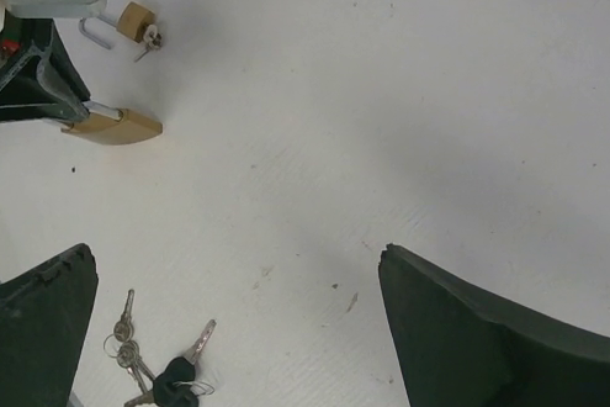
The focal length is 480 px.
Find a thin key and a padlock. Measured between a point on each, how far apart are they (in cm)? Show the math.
Thin key: pixel (122, 331), depth ~ 40.4 cm
Padlock: pixel (136, 127), depth ~ 39.1 cm
Offset across the image ~ 17.0 cm
Depth offset = 40.4 - 39.1 = 1.3 cm
Straight-line distance = sqrt(offset across the image**2 + depth offset**2) = sqrt(17.0**2 + 1.3**2) = 17.0 cm
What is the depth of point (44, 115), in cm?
32.0
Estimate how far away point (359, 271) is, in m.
0.338
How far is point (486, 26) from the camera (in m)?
0.324
